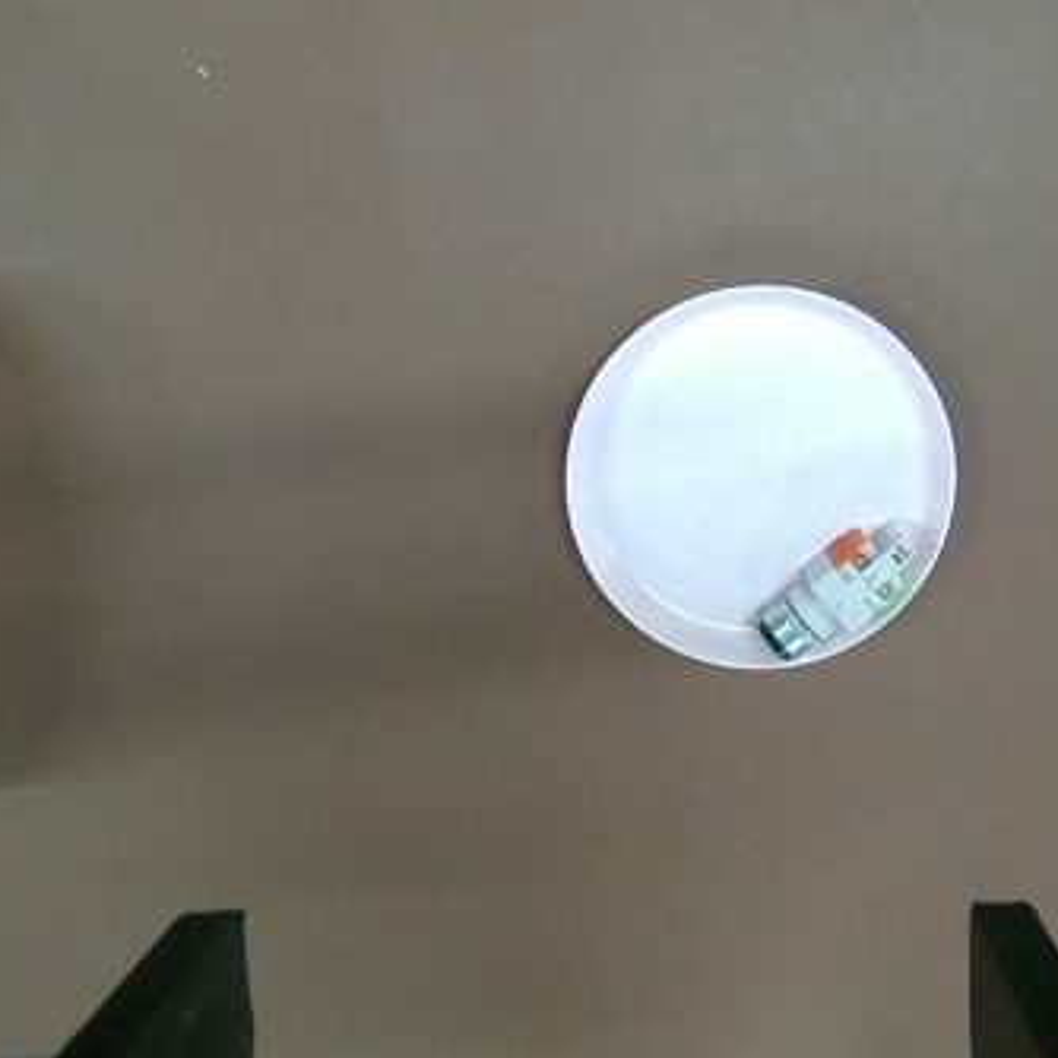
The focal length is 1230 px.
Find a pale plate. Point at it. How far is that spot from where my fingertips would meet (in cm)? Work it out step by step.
Where the fingertips would meet: at (610, 929), depth ≈ 16.4 cm
Pale plate: at (758, 422), depth ≈ 59.2 cm
Ahead = object depth - fingertip depth = 59.2 - 16.4 = 42.8 cm
Right of the fingertips ≈ 4.3 cm
Down from the fingertips ≈ -8.9 cm
Total distance = sqrt(ahead^2 + right^2 + down^2) = sqrt(42.8^2 + 4.3^2 + (-8.9)^2) = 43.9 cm
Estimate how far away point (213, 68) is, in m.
0.560
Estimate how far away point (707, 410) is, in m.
0.590
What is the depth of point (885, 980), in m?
0.649
